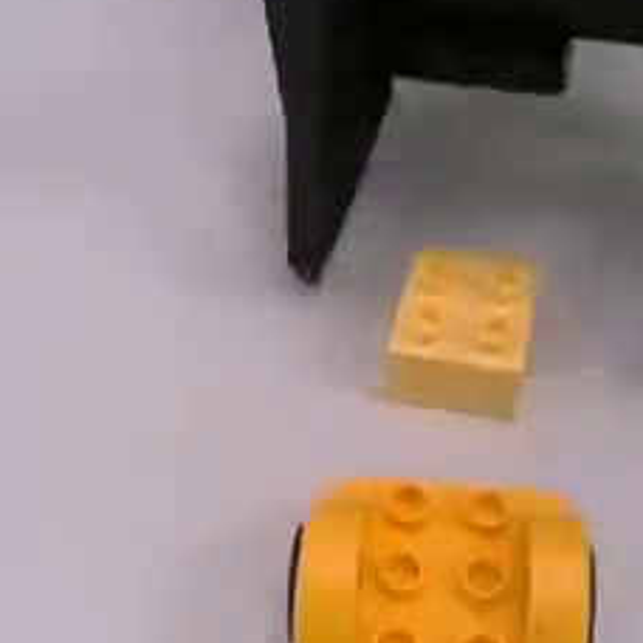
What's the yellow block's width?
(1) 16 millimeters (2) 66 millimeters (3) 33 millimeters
(3) 33 millimeters
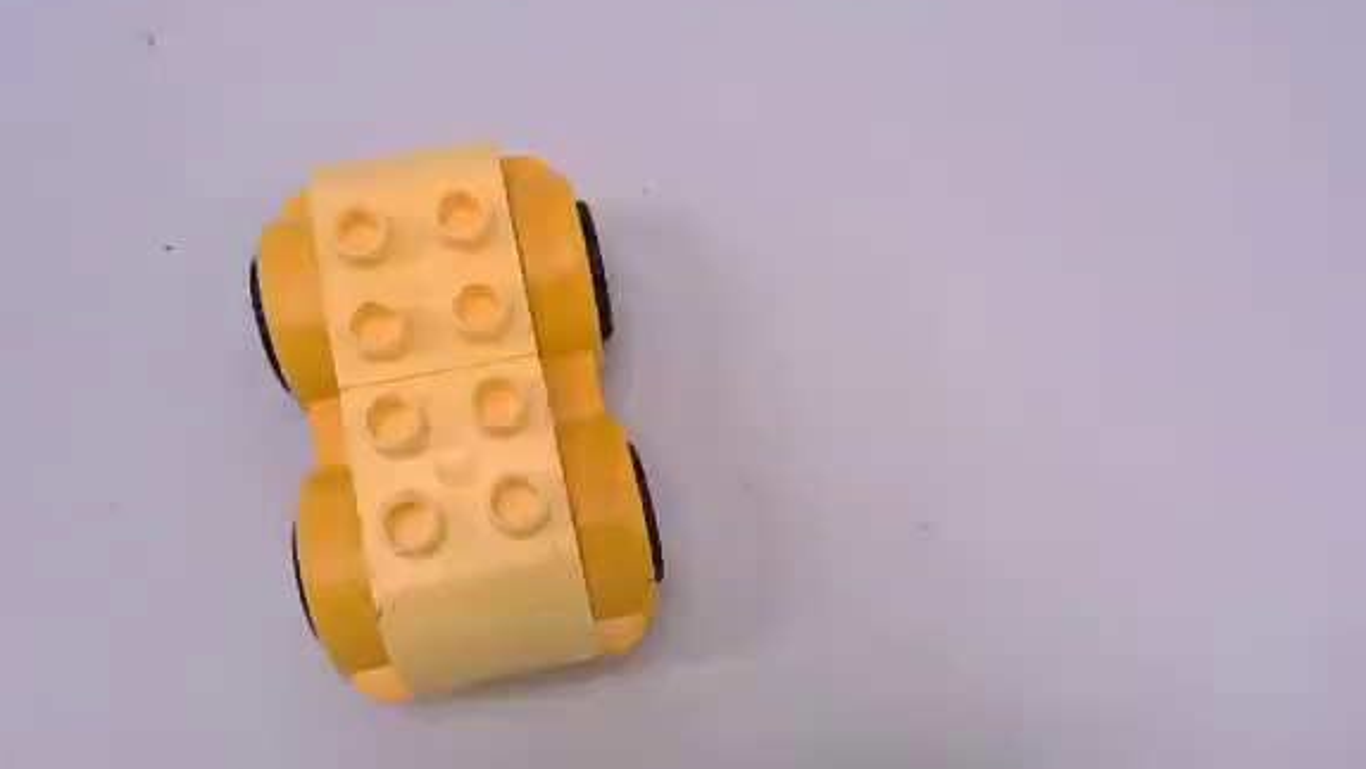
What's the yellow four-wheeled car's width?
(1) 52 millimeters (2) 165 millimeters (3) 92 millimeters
(1) 52 millimeters
